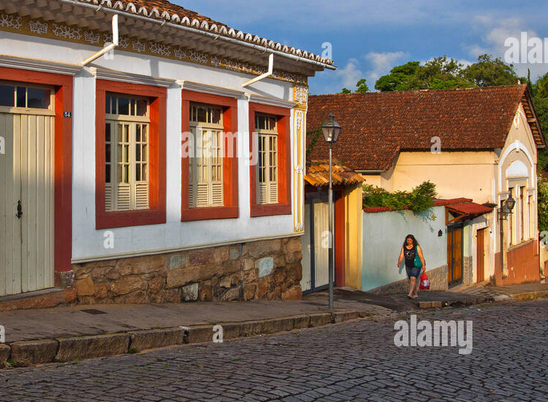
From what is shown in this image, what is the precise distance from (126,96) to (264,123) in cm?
358

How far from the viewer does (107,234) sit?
30.3ft

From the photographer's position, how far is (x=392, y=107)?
24731 millimetres

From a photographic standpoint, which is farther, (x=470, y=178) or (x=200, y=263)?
(x=470, y=178)

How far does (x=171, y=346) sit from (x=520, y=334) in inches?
228

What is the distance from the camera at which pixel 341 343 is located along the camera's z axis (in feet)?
29.8

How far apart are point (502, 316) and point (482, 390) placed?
7611 mm

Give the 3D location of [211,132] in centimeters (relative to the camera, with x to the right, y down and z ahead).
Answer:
(-98, -108, 1135)

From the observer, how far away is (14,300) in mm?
8132

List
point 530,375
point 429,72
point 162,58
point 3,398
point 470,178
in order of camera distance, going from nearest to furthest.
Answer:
point 3,398, point 530,375, point 162,58, point 470,178, point 429,72

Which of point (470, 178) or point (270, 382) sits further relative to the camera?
point (470, 178)

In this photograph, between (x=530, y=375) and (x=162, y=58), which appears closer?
(x=530, y=375)

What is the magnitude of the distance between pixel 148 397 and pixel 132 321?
9.35ft

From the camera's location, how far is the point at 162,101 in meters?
10.0

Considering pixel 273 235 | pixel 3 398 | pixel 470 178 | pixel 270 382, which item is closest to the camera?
pixel 3 398

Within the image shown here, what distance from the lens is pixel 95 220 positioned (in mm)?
9030

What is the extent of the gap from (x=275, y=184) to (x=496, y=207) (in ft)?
41.7

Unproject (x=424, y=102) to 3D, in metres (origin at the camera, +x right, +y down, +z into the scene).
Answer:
(5.02, -3.30, 24.70)

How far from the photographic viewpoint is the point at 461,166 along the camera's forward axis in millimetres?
23576

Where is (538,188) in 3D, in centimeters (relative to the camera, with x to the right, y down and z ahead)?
(1042, -52, 2960)

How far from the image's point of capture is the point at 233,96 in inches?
454

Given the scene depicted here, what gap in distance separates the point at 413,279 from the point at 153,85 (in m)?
8.02

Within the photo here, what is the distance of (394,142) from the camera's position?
23.1 m
